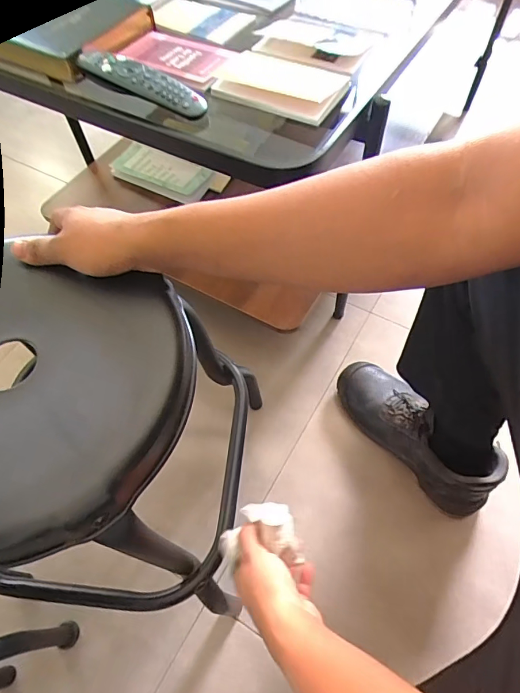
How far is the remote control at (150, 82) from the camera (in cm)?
50.6
